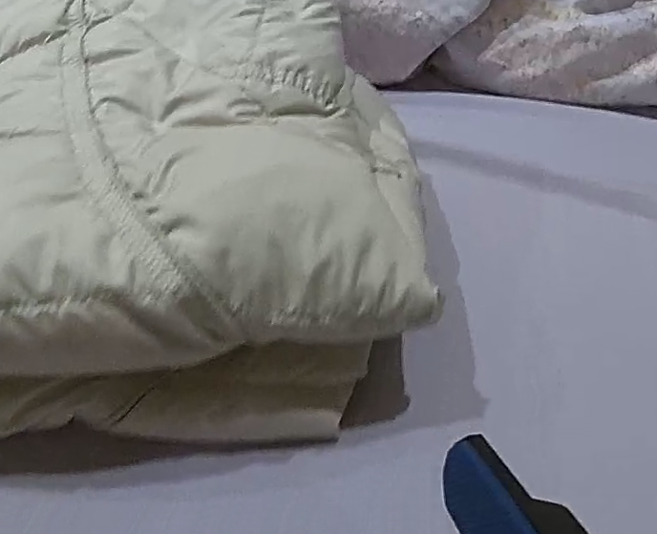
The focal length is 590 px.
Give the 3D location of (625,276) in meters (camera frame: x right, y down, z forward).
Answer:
(0.172, 0.005, 0.309)

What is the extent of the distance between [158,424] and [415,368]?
117mm

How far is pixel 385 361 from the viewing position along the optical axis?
270mm

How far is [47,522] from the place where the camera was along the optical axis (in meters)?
0.203

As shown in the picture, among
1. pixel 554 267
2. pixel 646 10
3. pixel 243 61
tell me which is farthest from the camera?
pixel 646 10

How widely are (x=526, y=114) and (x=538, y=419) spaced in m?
0.287

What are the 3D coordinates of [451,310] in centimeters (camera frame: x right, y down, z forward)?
(6.2, 2.1, 29.3)

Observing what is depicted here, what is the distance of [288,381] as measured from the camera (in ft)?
0.757

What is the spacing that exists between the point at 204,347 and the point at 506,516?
133 millimetres

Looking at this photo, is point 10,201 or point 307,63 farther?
point 307,63

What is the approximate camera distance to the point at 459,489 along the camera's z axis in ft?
0.366

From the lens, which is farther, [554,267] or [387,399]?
[554,267]

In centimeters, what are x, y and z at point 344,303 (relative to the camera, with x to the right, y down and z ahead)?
(0.6, 1.2, 20.4)

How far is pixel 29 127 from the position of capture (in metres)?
0.224

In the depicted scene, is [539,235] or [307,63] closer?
[307,63]

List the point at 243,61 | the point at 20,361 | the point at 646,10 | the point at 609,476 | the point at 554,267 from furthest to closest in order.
the point at 646,10 → the point at 554,267 → the point at 243,61 → the point at 609,476 → the point at 20,361

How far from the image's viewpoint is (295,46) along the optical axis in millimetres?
267

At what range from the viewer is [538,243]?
332mm

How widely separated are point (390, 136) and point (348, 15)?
0.210m

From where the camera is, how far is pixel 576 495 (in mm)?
213

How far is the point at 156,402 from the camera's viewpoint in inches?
8.71

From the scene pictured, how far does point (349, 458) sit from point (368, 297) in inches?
2.82

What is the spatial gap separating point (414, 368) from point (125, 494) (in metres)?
0.138
